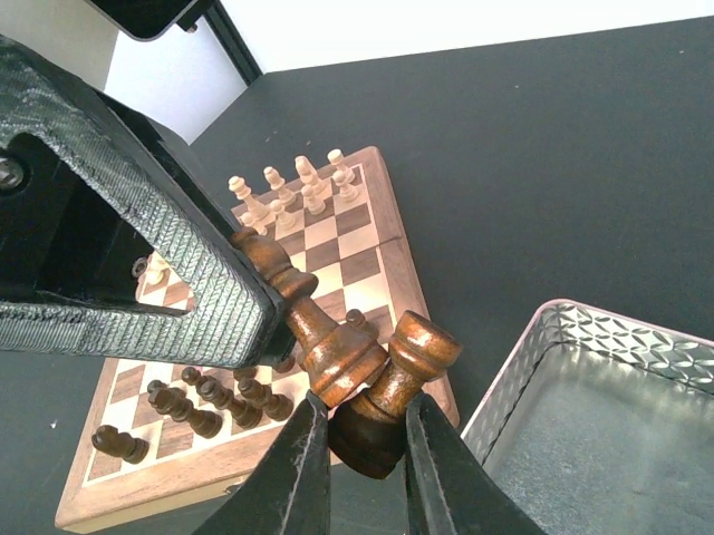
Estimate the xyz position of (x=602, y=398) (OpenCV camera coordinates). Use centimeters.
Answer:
(13.2, 6.8, 22.8)

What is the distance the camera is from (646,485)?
0.198 metres

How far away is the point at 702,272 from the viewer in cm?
25.0

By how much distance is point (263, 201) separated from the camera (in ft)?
1.473

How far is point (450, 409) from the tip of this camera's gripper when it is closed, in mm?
159

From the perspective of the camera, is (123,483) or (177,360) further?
(123,483)

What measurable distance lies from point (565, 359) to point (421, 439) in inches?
8.29

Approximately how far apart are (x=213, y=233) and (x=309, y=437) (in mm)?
45

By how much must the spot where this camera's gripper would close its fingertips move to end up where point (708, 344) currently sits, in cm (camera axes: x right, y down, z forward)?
(15.0, -0.1, 8.9)

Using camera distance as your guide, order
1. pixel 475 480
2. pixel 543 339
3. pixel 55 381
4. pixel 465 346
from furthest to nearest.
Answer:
pixel 55 381 > pixel 465 346 > pixel 543 339 > pixel 475 480

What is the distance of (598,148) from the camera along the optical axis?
1.128 ft

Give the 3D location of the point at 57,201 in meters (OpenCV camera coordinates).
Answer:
(-0.067, -0.015, 0.098)

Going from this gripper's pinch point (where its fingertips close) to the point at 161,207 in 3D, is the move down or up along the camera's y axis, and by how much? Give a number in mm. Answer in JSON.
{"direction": "up", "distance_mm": 45}

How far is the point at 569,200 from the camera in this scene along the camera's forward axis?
32.3 cm

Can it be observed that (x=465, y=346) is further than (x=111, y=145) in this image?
Yes

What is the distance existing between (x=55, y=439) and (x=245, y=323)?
1.378ft

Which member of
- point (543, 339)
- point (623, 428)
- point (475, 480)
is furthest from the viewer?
point (543, 339)

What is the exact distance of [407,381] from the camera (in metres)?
0.086

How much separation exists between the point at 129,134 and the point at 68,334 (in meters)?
0.044

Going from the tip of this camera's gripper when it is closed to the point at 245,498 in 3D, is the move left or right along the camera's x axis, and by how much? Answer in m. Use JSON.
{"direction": "left", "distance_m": 0.016}

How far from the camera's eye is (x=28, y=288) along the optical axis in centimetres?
9.9

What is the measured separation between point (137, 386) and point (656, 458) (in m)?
0.350

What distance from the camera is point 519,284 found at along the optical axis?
11.61 inches

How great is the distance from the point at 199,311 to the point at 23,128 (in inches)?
1.95

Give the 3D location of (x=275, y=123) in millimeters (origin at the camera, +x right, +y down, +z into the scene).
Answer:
(-113, -212, 634)

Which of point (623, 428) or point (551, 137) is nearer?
point (623, 428)

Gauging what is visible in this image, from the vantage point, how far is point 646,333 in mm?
204
